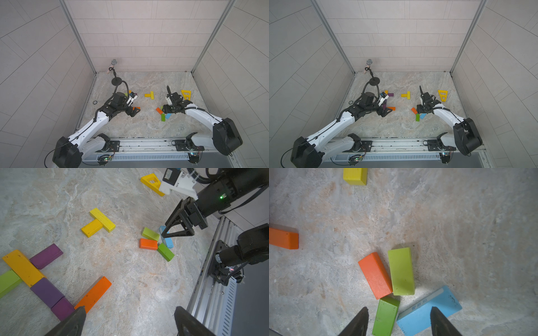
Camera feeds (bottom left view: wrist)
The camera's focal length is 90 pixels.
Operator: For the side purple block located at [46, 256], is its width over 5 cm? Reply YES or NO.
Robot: NO
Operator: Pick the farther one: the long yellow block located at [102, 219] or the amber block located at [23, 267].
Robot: the long yellow block
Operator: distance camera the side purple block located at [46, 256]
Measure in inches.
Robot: 8.7 in
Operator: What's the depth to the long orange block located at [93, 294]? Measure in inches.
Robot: 8.5 in
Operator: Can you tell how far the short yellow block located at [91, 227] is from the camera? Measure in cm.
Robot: 27.8 cm
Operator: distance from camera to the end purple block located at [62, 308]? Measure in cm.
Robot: 19.2 cm
